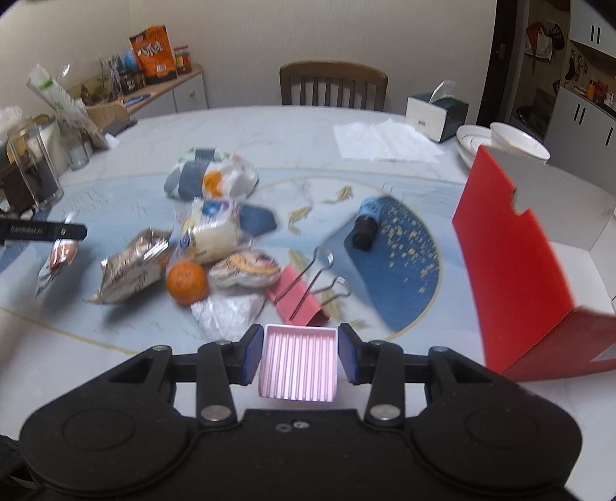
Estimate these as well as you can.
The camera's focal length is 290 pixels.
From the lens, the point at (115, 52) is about 0.774 m away.
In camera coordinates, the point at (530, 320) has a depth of 0.146 m.
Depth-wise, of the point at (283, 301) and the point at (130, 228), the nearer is the point at (283, 301).
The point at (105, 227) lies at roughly 0.320 m from the camera.
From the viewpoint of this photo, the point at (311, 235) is 0.301 m away.
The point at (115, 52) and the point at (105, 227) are 1.106 m apart.
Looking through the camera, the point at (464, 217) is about 0.279 m away.
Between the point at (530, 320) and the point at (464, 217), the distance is 0.162 m.
